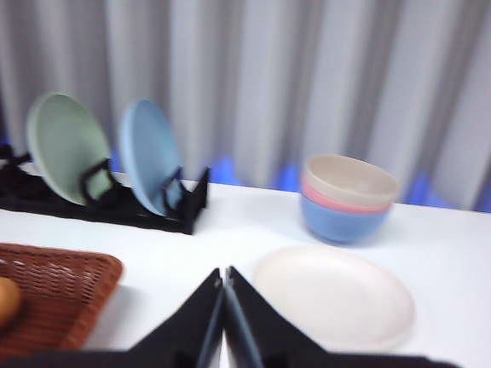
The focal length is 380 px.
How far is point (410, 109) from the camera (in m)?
0.713
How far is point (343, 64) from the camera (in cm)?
69.6
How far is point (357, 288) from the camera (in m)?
0.519
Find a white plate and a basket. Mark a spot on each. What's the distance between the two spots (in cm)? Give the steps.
White plate: pixel (332, 296), depth ≈ 50.3 cm
Basket: pixel (47, 272), depth ≈ 45.0 cm
Offset across the image ≈ 35.0 cm
Depth offset = 50.3 - 45.0 = 5.3 cm
Total distance = √(offset across the image² + depth offset²) = √(35.0² + 5.3²) = 35.4 cm
